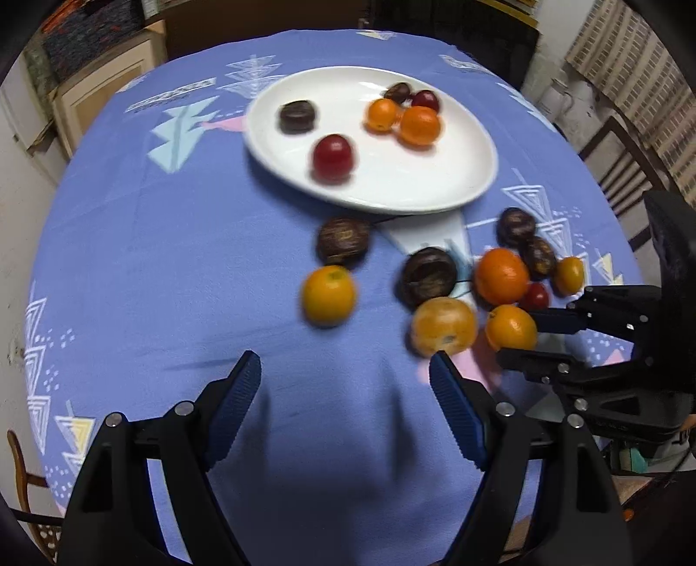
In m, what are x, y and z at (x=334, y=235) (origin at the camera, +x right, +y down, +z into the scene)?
(-0.007, -0.035, 0.181)

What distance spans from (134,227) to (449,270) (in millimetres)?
274

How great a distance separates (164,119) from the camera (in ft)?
0.827

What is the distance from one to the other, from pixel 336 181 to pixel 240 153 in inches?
4.27

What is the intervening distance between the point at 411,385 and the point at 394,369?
16 mm

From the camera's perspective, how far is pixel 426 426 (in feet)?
0.511

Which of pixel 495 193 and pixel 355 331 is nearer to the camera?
pixel 355 331

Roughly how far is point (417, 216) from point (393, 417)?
0.161 meters

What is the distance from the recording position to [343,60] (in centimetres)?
34.2

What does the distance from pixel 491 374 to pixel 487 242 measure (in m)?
0.117

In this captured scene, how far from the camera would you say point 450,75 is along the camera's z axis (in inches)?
13.84

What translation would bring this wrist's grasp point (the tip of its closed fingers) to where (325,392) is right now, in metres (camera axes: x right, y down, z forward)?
(-0.012, 0.032, 0.030)

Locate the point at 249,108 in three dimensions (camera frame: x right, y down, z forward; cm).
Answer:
(-9.4, -17.4, 20.8)

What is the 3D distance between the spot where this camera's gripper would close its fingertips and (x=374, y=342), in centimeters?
4.9

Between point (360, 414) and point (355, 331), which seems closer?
point (360, 414)

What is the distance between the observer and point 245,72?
314 mm

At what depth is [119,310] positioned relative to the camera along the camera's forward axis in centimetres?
16.2

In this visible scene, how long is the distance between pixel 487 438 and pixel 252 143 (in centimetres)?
23.8

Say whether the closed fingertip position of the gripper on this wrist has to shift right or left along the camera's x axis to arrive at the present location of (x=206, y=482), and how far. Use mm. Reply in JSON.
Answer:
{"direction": "left", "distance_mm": 33}

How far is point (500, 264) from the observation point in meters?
0.170

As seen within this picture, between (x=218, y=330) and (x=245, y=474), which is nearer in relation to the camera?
(x=245, y=474)

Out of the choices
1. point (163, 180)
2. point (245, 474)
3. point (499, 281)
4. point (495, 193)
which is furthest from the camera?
point (495, 193)

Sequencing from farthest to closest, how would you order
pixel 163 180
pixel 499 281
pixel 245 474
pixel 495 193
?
pixel 495 193 → pixel 163 180 → pixel 499 281 → pixel 245 474

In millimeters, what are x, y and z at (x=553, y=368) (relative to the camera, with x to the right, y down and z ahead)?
(119, 47, 114)

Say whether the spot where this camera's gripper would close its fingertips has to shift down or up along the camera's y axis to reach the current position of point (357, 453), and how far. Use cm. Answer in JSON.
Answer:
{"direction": "down", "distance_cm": 7.0}

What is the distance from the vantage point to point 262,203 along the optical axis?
20.9 centimetres

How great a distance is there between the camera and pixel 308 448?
0.476 feet
